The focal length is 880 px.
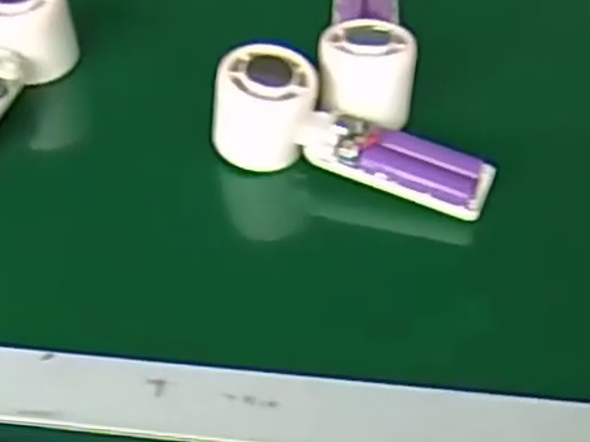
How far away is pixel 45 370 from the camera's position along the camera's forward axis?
42.2 cm

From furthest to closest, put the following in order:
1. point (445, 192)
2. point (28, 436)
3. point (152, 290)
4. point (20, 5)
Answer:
point (152, 290)
point (20, 5)
point (445, 192)
point (28, 436)

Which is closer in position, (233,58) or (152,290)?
(233,58)

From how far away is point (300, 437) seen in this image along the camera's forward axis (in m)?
0.400

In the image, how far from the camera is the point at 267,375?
42.1 centimetres

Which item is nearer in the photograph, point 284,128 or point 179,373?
point 179,373

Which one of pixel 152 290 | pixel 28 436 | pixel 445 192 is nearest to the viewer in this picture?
pixel 28 436

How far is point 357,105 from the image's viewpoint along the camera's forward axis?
521 millimetres

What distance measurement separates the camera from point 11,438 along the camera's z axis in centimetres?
39.1

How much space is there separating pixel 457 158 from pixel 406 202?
0.039 m

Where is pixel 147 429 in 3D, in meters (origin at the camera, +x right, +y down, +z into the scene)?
(-0.068, 0.096, 0.402)

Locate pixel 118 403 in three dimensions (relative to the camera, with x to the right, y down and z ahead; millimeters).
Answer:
(-83, 86, 411)

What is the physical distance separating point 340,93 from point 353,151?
43 mm

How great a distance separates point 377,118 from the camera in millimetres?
520

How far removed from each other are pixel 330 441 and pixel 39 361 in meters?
0.147

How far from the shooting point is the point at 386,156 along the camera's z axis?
50.0cm

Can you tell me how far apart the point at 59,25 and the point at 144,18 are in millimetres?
103

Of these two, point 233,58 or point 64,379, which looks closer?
point 64,379

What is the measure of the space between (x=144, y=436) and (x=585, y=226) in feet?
1.853

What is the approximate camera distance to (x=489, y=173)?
0.505m

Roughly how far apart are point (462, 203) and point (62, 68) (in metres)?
0.283

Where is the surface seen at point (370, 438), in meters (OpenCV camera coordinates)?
(0.035, 0.099, 0.398)

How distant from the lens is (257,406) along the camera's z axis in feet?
1.353
